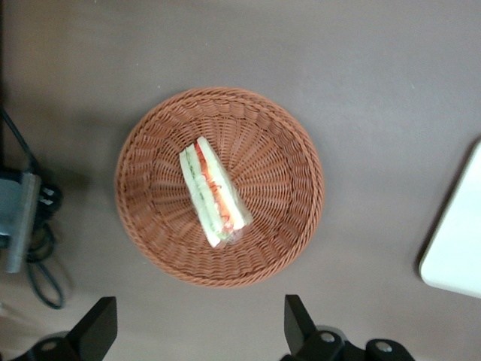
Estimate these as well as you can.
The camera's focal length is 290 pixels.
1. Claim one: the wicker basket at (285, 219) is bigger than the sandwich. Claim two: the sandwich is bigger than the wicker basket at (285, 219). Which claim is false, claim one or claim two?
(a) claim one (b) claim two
(b)
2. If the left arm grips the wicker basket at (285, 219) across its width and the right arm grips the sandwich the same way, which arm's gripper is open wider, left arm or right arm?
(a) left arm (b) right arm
(a)
